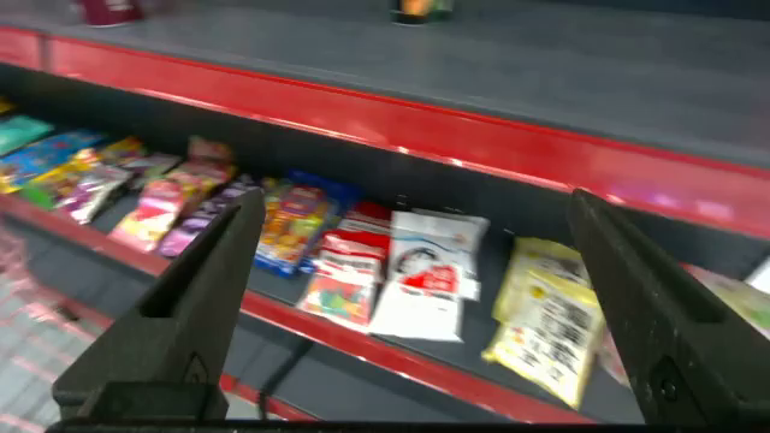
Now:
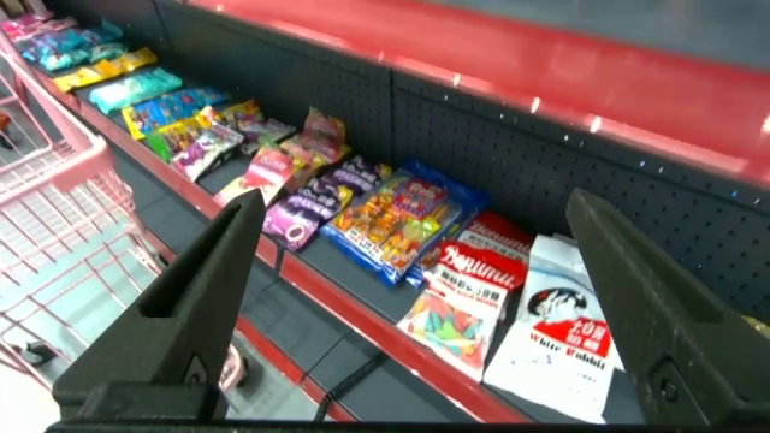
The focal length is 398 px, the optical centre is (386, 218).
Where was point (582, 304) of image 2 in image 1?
[432, 257]
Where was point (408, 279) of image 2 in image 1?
[301, 268]
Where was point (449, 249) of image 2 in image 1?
[328, 237]
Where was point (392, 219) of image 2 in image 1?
[281, 222]
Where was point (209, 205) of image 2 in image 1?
[107, 243]
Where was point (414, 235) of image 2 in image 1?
[301, 231]
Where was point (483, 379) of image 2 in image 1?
[370, 331]
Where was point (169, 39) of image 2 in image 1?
[24, 85]
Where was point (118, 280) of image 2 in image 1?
[15, 343]
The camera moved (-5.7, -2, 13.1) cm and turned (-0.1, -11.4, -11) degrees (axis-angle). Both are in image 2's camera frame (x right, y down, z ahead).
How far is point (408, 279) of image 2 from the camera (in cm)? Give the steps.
Same point in image 1: (301, 268)
Lens distortion: small
Without the rotation = (301, 268) rotated by (0.1, 11.4, 11) degrees = (373, 257)
Parallax in x = 373 - 408 = -35 px
Pixels from centre = 373 - 386 = -13 px
Depth = (focal length · move right - pixels from centre · move ahead) / parallax = (398 · (-5.7) - (-13) · 13.1) / (-35) = (-2268.6 - (-170.3)) / (-35) = -2098.3 / (-35) = 60.0 cm
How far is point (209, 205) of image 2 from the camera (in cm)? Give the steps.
Same point in image 1: (107, 243)
Lens distortion: small
Without the rotation = (107, 243) rotated by (0.1, 11.4, 11) degrees = (212, 199)
Parallax in y = 199 - 205 = -6 px, too small to triangulate
Depth ≈ 76.9 cm
